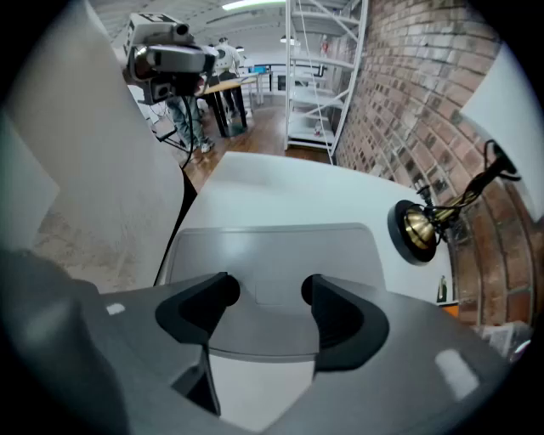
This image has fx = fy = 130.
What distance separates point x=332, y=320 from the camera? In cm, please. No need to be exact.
6 cm

